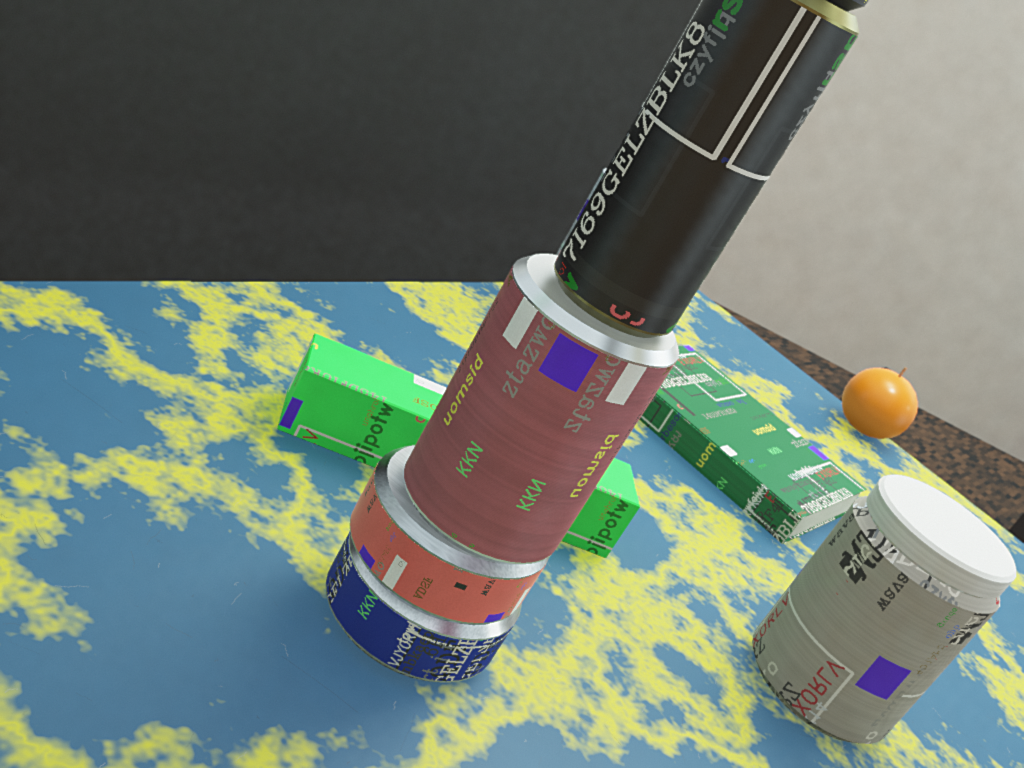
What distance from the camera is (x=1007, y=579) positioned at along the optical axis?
1.864ft

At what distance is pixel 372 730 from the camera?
1.495 ft

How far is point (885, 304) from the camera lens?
13.736 feet

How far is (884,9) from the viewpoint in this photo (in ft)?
12.311

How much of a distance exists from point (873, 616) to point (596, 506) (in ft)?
0.508

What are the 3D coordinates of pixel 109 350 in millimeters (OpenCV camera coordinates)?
(-207, -17, 588)

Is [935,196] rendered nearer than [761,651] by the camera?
No

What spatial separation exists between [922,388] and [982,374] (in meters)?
0.220

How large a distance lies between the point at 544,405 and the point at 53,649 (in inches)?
7.86

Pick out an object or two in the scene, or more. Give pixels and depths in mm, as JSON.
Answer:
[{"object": "book", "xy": [747, 450], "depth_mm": 818}]

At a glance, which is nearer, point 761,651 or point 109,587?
point 109,587

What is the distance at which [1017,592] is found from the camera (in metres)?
0.908

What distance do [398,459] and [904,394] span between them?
0.657m

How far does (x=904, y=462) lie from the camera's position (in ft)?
3.412

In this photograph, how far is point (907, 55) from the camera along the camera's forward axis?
149.96 inches

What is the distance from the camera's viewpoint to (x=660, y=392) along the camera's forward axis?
0.831 meters

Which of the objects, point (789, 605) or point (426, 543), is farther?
point (789, 605)

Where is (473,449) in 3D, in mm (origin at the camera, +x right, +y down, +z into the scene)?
(-15, 25, 443)
